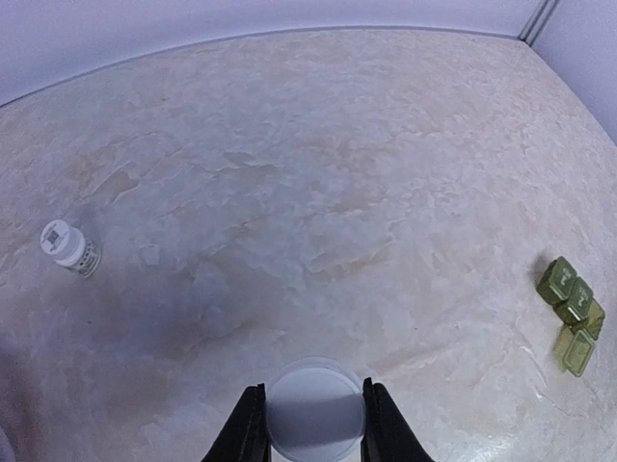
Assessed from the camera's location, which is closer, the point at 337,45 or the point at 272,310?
the point at 272,310

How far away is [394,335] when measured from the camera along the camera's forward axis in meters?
0.238

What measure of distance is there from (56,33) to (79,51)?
1.71 inches

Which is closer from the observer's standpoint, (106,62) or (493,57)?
(106,62)

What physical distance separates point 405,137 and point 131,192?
269 millimetres

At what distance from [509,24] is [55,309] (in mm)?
874

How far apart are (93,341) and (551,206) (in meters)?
0.468

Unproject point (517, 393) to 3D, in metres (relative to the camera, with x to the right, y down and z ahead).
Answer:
(0.172, 0.134, 0.224)

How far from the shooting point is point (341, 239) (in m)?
0.269

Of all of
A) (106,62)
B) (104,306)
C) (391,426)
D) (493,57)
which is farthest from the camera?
(493,57)

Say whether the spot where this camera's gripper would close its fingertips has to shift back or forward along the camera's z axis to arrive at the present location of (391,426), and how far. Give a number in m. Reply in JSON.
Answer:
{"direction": "back", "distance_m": 0.026}

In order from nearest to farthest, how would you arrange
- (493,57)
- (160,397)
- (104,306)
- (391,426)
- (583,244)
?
(391,426) < (160,397) < (104,306) < (583,244) < (493,57)

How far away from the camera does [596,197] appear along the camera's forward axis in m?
0.356

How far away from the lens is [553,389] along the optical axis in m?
0.228

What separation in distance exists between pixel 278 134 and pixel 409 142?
13.3 centimetres

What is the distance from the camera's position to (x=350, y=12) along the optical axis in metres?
0.445

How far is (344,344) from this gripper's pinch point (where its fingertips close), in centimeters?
14.1

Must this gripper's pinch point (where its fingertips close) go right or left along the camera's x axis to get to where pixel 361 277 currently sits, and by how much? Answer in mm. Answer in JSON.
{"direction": "right", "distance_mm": 38}

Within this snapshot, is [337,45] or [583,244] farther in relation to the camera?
[337,45]

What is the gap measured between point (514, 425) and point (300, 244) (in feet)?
0.767

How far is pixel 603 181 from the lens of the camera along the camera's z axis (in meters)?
0.379

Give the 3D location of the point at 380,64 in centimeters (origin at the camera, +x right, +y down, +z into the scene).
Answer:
(9.0, -21.5, 39.5)

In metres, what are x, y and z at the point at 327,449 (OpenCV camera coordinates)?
(0.005, 0.060, 0.080)

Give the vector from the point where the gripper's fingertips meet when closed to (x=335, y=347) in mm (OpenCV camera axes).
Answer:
(16, 31, 134)

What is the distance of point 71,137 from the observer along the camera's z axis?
0.280 metres

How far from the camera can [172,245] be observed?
0.246 metres

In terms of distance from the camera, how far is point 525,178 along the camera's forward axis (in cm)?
34.0
